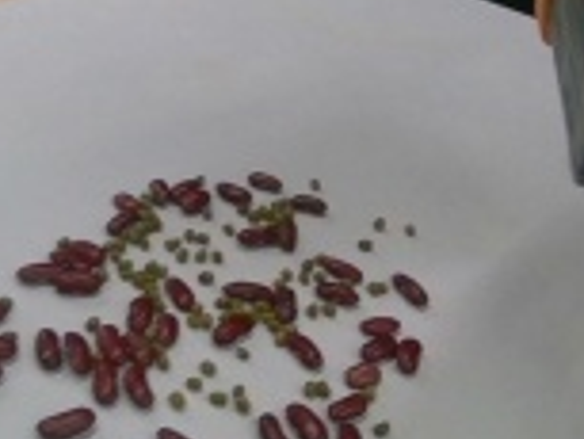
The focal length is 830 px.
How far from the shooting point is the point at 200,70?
0.441 metres

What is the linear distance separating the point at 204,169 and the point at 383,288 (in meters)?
0.098

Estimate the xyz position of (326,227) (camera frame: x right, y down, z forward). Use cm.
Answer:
(1.3, 0.2, 34.4)

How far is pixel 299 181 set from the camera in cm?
36.7

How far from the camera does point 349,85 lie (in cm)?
45.5

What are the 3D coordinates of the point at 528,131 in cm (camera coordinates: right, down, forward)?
(12.1, -4.7, 44.4)

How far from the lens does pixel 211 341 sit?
27.8 centimetres

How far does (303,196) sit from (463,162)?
0.318 ft

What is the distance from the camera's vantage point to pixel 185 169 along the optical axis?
359mm

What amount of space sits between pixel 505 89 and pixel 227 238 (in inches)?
9.11

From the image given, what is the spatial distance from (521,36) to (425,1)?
0.234 feet

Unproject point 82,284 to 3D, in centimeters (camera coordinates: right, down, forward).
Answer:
(-7.3, 2.2, 28.4)

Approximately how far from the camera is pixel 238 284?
29.7 centimetres

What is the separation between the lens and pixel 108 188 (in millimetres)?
338

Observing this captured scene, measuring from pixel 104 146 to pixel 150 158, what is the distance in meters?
0.022

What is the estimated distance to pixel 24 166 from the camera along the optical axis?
0.341m

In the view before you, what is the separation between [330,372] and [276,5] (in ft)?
1.052

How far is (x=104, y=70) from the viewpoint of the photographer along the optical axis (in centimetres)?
42.2
